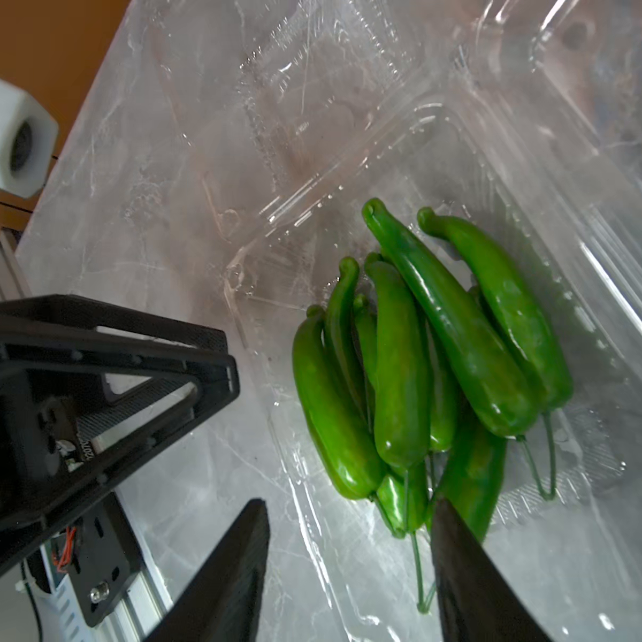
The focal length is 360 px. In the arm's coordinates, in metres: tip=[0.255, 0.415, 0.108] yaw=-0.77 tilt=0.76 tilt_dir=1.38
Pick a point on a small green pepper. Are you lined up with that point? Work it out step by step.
Small green pepper: pixel (345, 446)
Where the gripper would land if lowered vertically: (410, 474)
Gap right in the picture ≈ -0.023 m
Gap up in the picture ≈ 0.010 m
Picture right, in the arm's axes = (cos(yaw), sin(yaw)) = (cos(-0.77), sin(-0.77)) = (0.718, -0.696)
Picture up, in the arm's axes = (-sin(yaw), cos(yaw)) = (0.696, 0.718)
Move = gap right × picture right + gap up × picture up = -0.023 × (0.718, -0.696) + 0.010 × (0.696, 0.718) = (-0.010, 0.023) m
Goal = tip + move = (0.255, 0.415) + (-0.010, 0.023) = (0.245, 0.438) m
Length of the move = √((-0.010)² + 0.023²) = 0.025 m
Lined up (within 0.02 m)? 0.025 ≥ 0.02, so no
